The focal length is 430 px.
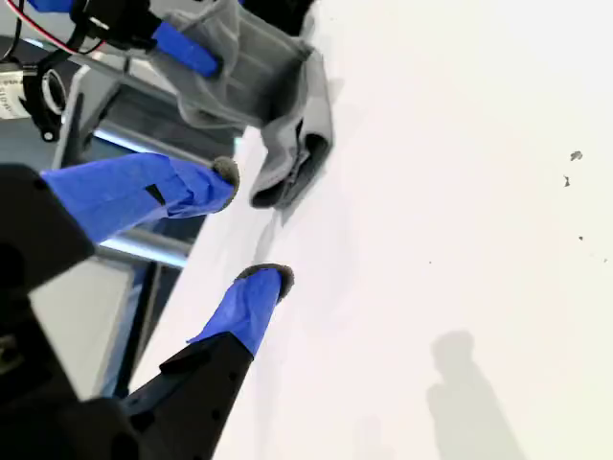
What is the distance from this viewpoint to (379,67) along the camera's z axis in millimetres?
299

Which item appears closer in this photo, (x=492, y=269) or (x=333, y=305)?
(x=492, y=269)

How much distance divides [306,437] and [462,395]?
4.10 inches

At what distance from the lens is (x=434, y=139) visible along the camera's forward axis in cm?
21.1

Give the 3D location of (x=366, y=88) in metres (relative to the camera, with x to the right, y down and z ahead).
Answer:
(0.040, -0.100, 0.307)

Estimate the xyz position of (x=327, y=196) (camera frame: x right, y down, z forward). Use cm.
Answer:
(1.2, -2.3, 30.2)

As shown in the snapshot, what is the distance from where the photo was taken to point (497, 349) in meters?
0.143

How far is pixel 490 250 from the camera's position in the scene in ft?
0.517

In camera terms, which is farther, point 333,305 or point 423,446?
point 333,305

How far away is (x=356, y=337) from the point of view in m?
0.214

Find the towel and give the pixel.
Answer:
(286, 115)

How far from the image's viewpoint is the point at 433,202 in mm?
196

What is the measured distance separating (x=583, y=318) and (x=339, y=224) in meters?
0.163

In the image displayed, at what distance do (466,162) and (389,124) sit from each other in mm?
83

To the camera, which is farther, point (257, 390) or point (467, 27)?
point (257, 390)

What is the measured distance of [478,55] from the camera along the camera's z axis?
201 mm

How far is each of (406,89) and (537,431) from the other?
0.191m

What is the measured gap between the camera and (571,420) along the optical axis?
11.6 centimetres
